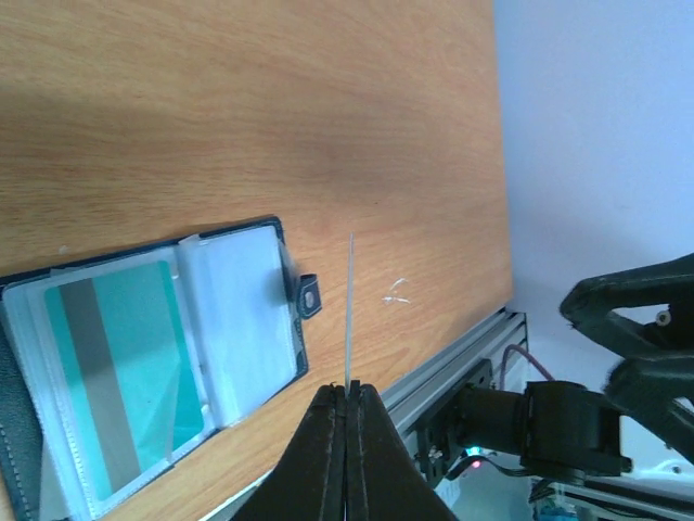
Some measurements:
How wide does the hand have to open to take the teal credit card? Answer: 0.053 m
Need to know how long the teal credit card is before moving on. Answer: 0.085 m
For this image, determine the depth of the teal credit card. Answer: 0.172 m
